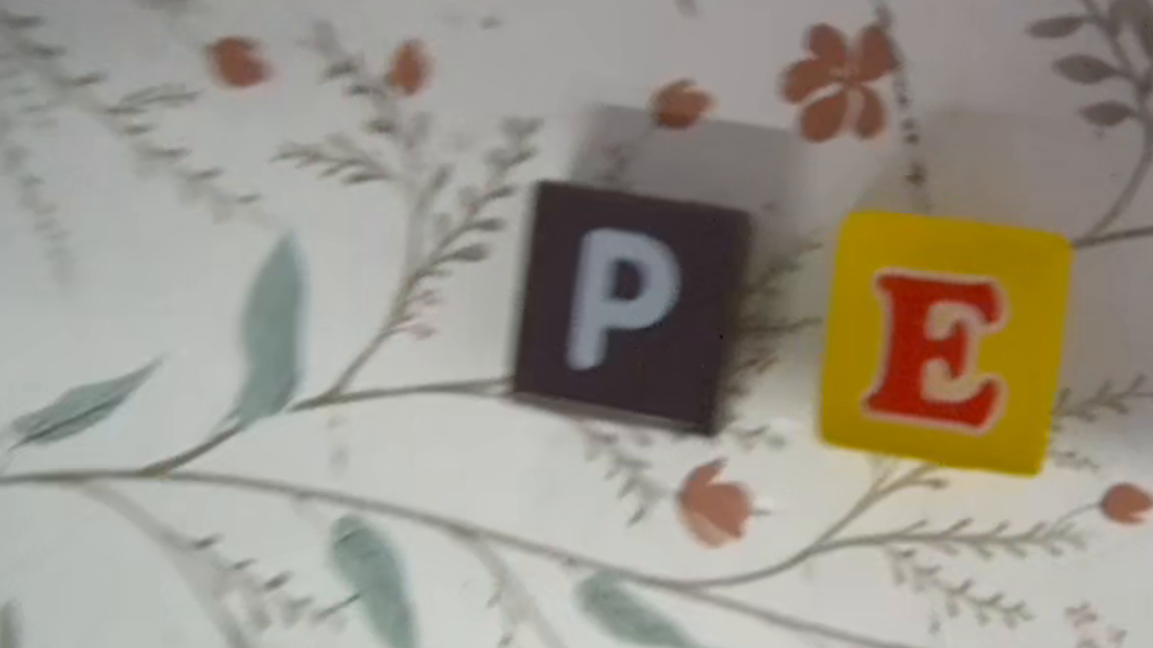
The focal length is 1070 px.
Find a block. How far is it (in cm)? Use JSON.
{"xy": [949, 296], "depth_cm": 13.4}
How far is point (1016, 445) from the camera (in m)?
0.134
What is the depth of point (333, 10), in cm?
16.4
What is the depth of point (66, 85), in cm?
17.0
